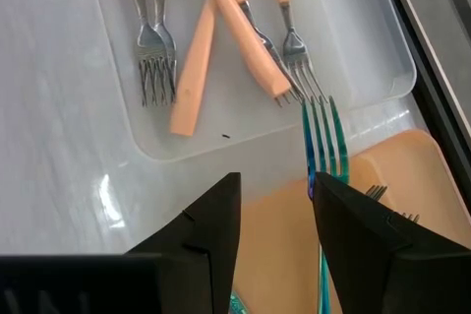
Operator: Right or left: which direction should I push the teal fork located at <332, 162> to widen its gap from the photo's centre line?
(A) left
(B) right
Robot: B
Operator: If this photo were printed on thin paper and viewed from the printed side, on which side would the teal fork located at <332, 162> be: left or right?
(A) left
(B) right
Robot: B
